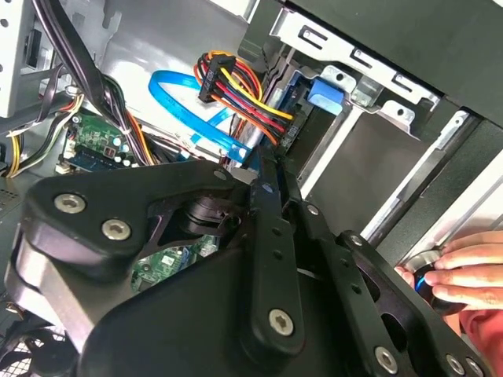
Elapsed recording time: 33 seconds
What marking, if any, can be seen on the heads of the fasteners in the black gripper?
Recessed sockets in round, silvery heads
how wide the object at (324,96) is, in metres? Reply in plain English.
About 0.017 meters.
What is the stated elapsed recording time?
33 seconds
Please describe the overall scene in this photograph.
The photograph looks into an open computer case containing green circuit boards, bundled wires and a bright blue cable. A black mechanical gripper with silvery screws occupies much of the foreground. At the right edge, a person's hand is holding a round, dark and silvery object.
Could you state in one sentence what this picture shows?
The picture shows a black robotic gripper positioned over the interior of an open computer case, with a person's hand visible at the right.
